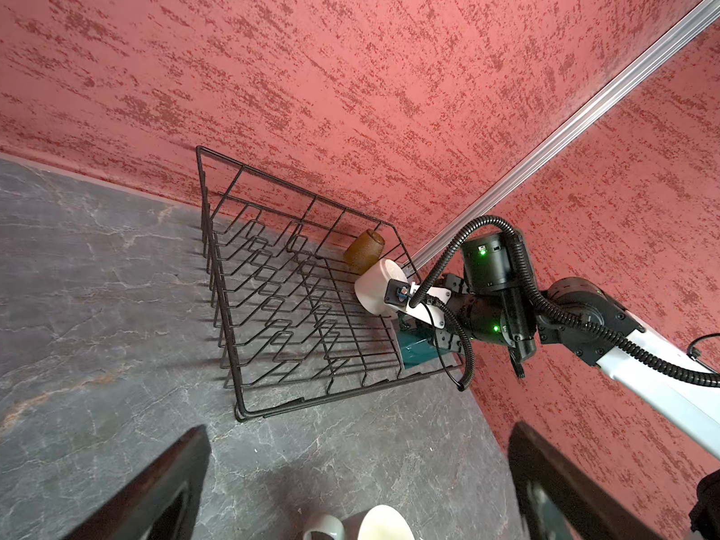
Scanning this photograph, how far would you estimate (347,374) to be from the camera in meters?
0.510

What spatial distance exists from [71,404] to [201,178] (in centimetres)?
24.5

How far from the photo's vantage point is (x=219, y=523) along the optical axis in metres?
0.292

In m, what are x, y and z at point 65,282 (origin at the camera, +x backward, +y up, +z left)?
(-0.315, -0.012, 0.307)

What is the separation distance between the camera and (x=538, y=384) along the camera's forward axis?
0.750m

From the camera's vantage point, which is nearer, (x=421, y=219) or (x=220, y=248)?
(x=220, y=248)

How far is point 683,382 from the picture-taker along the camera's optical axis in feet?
0.946

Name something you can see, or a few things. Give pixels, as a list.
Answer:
- dish rack [229,289]

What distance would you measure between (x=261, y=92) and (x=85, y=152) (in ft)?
0.787

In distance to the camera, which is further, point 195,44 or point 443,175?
point 443,175

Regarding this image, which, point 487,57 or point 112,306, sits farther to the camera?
point 487,57

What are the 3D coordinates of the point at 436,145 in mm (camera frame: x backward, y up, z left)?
(-628, 242, -159)

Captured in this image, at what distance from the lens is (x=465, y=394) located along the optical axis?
75.4 cm

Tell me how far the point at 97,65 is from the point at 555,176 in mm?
909

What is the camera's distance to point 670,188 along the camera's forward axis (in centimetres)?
63.7

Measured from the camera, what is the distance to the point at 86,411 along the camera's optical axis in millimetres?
272

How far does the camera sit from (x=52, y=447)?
24.6 cm

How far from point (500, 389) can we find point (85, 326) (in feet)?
2.797
